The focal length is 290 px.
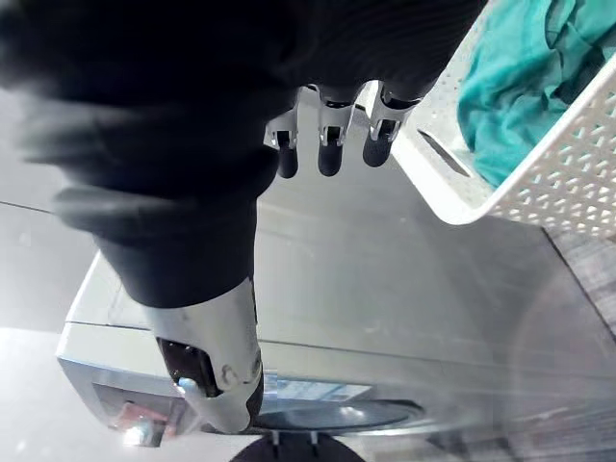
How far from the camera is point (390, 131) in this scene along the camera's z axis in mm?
162

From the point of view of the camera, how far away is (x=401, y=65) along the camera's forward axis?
8.5cm

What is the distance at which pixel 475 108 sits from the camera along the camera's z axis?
0.963 feet

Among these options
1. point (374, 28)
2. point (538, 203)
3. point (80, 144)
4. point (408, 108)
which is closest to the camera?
point (80, 144)

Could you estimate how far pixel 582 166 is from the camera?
0.554 ft

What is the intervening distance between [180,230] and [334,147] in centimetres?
15.5

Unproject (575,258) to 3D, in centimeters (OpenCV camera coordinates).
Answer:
(54.8, 3.3, 57.2)

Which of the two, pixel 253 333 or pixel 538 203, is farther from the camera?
pixel 538 203

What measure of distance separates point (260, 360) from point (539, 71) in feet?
1.00

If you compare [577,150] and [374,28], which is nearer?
[374,28]

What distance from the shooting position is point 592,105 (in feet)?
0.46

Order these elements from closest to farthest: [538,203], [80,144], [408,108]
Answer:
[80,144] → [408,108] → [538,203]

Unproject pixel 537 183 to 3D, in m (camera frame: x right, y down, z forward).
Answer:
(0.150, -0.037, 0.183)

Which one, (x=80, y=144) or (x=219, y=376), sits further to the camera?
(x=219, y=376)

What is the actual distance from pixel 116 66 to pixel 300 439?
163 millimetres

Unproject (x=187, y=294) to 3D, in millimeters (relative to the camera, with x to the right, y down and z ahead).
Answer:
(-25, 12, 65)

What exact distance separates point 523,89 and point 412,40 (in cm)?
25.3

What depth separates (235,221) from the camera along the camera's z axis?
2.41 inches

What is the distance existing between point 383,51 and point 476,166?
0.904 ft

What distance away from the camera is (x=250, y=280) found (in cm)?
8.1

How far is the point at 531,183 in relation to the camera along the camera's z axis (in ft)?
0.60

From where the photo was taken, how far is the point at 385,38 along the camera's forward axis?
7.4 centimetres

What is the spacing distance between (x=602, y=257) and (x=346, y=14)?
72.8 centimetres
